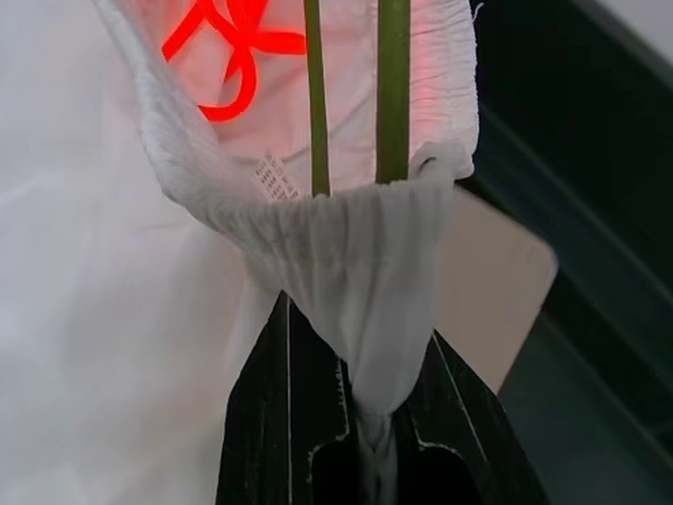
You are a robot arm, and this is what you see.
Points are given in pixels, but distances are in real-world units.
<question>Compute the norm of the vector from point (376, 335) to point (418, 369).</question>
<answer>around 0.3 in</answer>
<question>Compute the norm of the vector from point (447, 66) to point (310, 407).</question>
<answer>around 3.3 in</answer>
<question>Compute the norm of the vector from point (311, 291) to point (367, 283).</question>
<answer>around 0.3 in</answer>
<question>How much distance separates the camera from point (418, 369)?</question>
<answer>around 2.5 in</answer>
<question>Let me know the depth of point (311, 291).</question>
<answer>around 2.5 in</answer>
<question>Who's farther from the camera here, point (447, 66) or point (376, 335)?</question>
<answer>point (447, 66)</answer>
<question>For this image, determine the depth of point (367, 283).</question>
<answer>around 2.4 in</answer>
